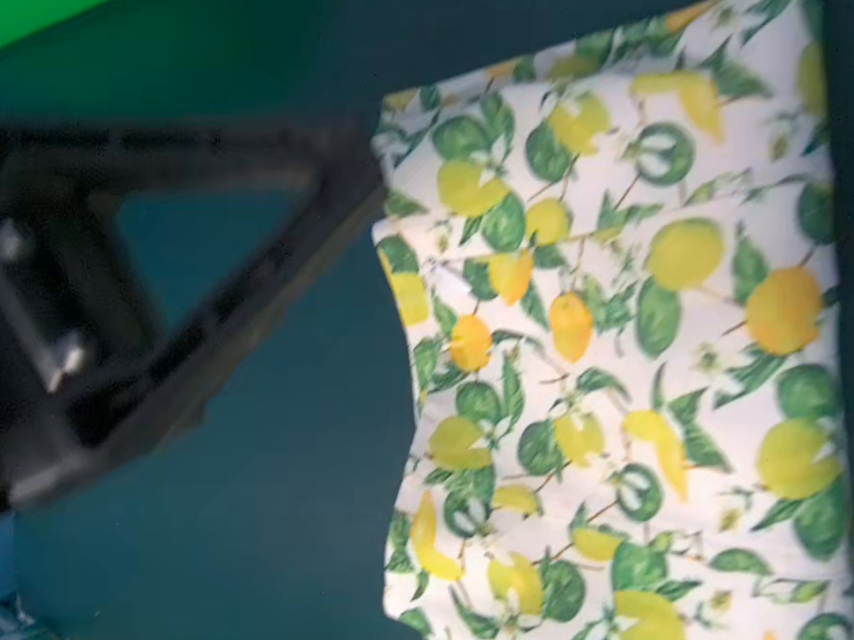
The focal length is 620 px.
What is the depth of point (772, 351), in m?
0.194
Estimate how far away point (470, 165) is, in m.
0.243
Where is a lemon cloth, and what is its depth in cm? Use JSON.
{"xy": [608, 230], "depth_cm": 21.6}
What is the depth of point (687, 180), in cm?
20.3
